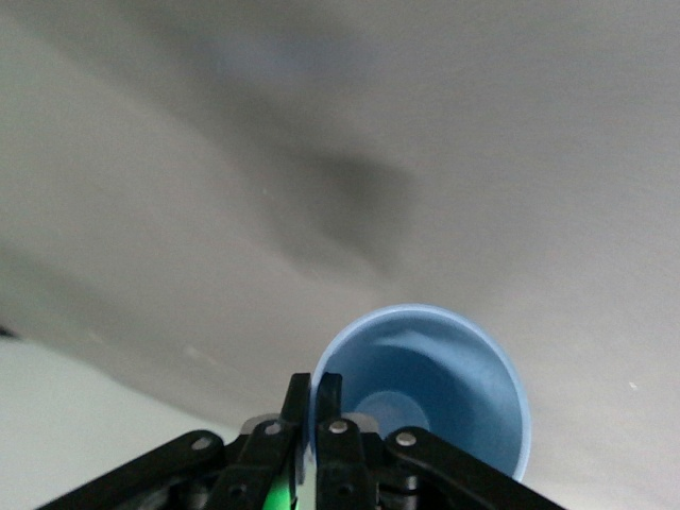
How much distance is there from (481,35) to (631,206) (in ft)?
0.35

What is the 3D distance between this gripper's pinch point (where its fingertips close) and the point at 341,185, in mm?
114

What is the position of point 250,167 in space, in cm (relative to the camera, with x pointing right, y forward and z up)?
(-5.0, 22.1, 4.9)

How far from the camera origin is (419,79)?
16.2cm

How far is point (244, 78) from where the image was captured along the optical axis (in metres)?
0.18

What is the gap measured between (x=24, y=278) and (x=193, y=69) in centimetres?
35.6

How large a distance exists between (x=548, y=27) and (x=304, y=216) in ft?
0.48

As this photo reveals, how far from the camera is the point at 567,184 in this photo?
18.3cm

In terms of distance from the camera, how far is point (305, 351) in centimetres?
38.7

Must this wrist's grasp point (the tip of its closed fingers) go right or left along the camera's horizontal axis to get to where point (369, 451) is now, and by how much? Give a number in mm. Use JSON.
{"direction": "right", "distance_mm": 18}

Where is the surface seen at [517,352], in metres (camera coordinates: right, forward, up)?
(0.128, 0.301, -0.068)

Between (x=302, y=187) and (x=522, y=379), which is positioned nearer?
(x=302, y=187)

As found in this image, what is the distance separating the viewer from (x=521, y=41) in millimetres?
143

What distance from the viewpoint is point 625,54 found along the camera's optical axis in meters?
0.14

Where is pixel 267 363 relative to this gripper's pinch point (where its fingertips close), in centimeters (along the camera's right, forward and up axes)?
(-7.0, 26.9, -4.8)

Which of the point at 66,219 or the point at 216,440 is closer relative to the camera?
the point at 216,440

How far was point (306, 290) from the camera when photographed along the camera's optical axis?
30.4 centimetres

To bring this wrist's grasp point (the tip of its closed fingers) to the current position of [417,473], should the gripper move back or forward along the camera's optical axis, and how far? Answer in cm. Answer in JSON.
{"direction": "back", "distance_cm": 6.3}

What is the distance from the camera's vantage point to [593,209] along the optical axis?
19.0 centimetres

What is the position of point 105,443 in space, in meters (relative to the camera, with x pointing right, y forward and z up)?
(-0.364, 0.625, -0.282)

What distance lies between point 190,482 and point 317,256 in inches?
6.94

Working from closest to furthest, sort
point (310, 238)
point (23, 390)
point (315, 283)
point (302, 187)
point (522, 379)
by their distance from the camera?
point (302, 187) → point (310, 238) → point (315, 283) → point (522, 379) → point (23, 390)

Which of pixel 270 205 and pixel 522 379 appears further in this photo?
pixel 522 379

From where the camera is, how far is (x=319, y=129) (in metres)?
0.19

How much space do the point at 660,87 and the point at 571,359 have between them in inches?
8.07

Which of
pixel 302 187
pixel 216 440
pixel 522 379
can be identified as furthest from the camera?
pixel 522 379

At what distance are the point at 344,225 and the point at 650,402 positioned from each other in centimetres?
27.7
